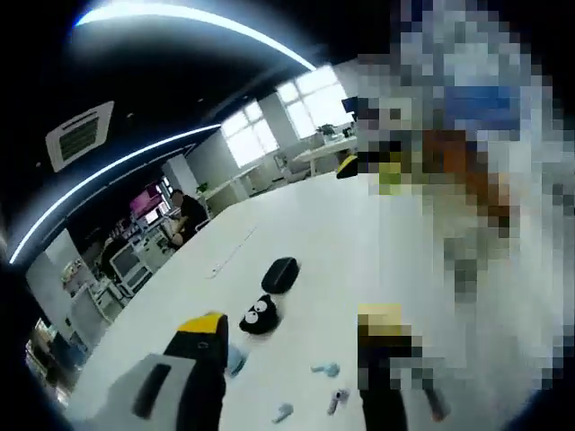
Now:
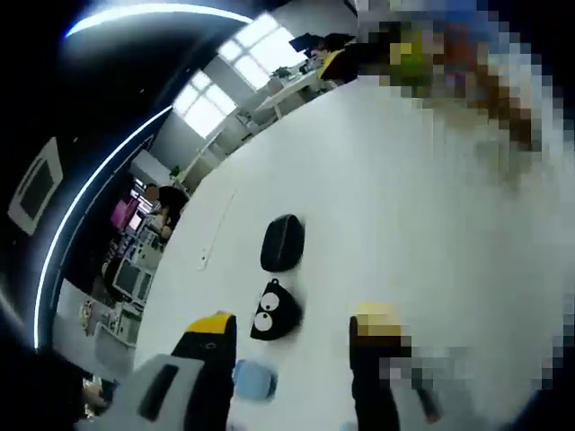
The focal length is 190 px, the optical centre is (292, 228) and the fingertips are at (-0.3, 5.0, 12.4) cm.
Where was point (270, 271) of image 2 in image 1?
[266, 291]
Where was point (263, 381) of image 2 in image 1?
[235, 361]
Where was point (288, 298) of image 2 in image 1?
[273, 309]
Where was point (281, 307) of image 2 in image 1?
[267, 312]
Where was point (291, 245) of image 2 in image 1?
[286, 278]
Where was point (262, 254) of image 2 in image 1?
[264, 279]
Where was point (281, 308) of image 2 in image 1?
[267, 313]
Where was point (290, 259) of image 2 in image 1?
[282, 287]
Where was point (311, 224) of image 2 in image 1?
[305, 268]
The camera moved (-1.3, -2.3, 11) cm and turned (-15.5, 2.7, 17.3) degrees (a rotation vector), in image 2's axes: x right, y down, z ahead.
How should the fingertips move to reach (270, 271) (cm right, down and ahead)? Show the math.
Match in image 1: (266, 291)
Lens distortion: too large to triangulate
Estimated depth ≈ 25.8 cm
Right of the camera ≈ -3.0 cm
Down from the camera ≈ 6.0 cm
Offset = (right, down, depth) - fingertips = (-3.0, 6.0, 25.8) - (-0.3, 5.0, 12.4) = (-2.7, 1.0, 13.4) cm
Is that point where the fingertips would close? no
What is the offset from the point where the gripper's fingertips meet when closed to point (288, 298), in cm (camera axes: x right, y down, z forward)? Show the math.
Match in image 1: (273, 309)
Lens distortion: too large to triangulate
Estimated depth ≈ 20.6 cm
Right of the camera ≈ -0.4 cm
Down from the camera ≈ 8.0 cm
Offset = (right, down, depth) - fingertips = (-0.4, 8.0, 20.6) - (-0.3, 5.0, 12.4) = (-0.1, 3.0, 8.2) cm
Is that point where the fingertips would close? no
